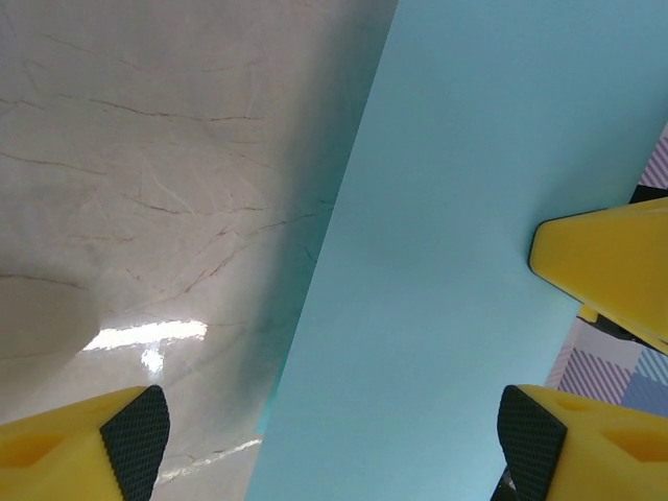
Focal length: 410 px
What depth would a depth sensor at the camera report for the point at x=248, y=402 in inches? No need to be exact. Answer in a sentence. It's about 6 in away.
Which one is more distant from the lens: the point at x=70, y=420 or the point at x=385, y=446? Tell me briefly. the point at x=385, y=446
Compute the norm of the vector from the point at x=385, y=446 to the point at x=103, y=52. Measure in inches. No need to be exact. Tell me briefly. approx 5 in
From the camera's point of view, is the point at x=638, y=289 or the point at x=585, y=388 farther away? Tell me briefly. Probably the point at x=585, y=388.
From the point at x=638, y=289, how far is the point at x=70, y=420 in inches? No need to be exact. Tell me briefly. Around 5 in, point to point.
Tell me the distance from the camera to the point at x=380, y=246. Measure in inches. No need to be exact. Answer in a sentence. Its depth is about 5 in.
